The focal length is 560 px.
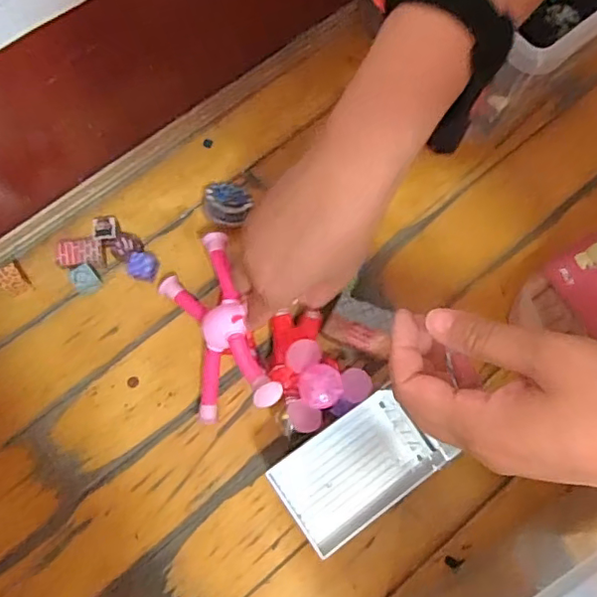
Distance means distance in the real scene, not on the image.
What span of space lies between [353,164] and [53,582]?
16.21 inches

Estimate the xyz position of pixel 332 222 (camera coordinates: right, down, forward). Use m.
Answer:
(0.019, -0.043, 0.320)

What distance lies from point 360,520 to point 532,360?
0.822 ft

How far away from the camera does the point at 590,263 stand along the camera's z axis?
474 millimetres

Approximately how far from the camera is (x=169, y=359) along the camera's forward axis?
51.1 centimetres

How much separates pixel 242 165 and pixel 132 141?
0.11m

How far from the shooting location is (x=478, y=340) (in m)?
0.25

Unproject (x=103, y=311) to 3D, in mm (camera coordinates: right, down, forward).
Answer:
(-178, 12, 523)

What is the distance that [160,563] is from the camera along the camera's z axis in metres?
0.46

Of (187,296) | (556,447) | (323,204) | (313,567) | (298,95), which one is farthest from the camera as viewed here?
(298,95)

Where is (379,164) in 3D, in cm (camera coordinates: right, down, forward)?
(4.5, -7.3, 30.8)

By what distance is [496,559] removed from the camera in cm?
44.2

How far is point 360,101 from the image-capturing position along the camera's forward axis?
307 millimetres

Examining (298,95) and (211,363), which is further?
(298,95)

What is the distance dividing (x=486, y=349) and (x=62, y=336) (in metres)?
0.40

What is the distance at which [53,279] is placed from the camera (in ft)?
1.78

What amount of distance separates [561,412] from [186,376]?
1.161 feet

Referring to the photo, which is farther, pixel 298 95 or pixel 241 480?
pixel 298 95

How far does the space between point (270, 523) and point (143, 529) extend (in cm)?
10.6

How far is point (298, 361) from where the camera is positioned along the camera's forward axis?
1.474ft

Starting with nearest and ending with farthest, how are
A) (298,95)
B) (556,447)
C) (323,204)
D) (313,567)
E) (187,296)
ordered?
(556,447) < (323,204) < (313,567) < (187,296) < (298,95)

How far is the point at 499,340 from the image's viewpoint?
0.24 metres

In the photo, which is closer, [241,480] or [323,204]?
[323,204]
